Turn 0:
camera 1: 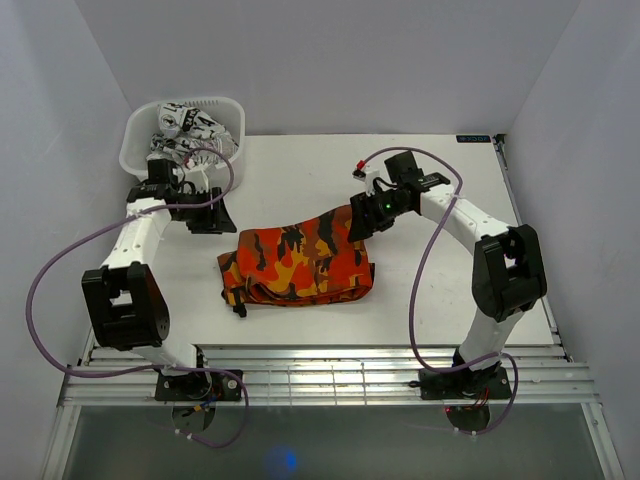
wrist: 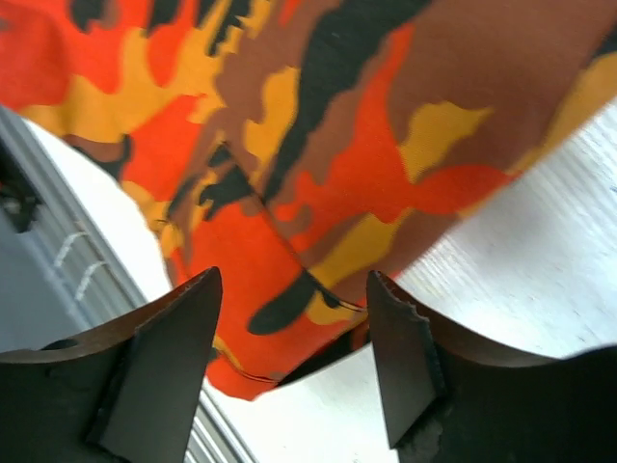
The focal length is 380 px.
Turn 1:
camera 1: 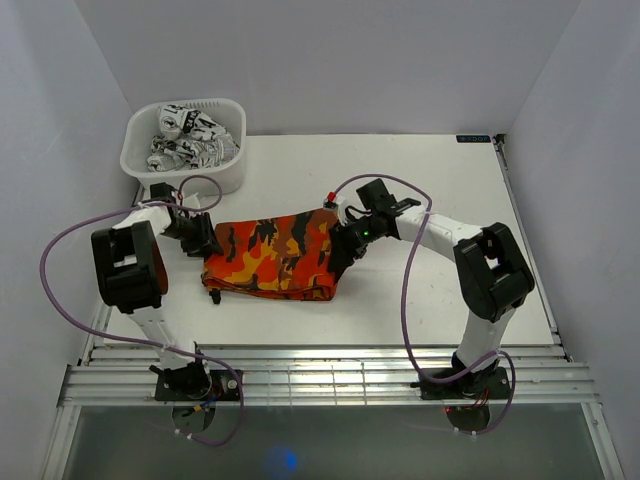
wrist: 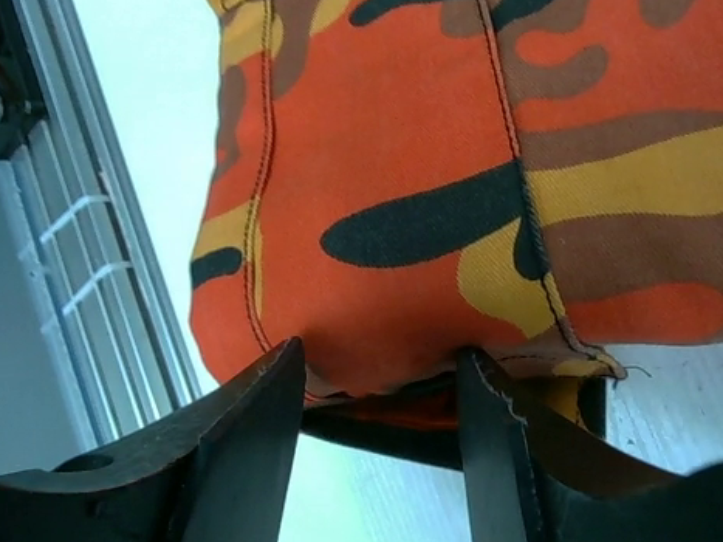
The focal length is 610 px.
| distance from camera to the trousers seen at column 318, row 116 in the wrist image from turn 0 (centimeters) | 19 |
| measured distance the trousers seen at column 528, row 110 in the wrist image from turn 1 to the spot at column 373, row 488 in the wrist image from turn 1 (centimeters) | 17 |
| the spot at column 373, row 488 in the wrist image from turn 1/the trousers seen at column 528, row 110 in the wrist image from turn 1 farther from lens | spot at column 373, row 488 in the wrist image from turn 1 |
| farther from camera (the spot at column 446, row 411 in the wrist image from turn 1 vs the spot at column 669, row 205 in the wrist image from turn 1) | spot at column 446, row 411 in the wrist image from turn 1 |
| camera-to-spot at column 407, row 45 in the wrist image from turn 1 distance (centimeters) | 16 |
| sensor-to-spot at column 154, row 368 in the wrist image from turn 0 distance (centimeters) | 9 |
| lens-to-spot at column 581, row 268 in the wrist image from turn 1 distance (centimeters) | 13 |
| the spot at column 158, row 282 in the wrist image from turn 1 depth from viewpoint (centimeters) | 32 |
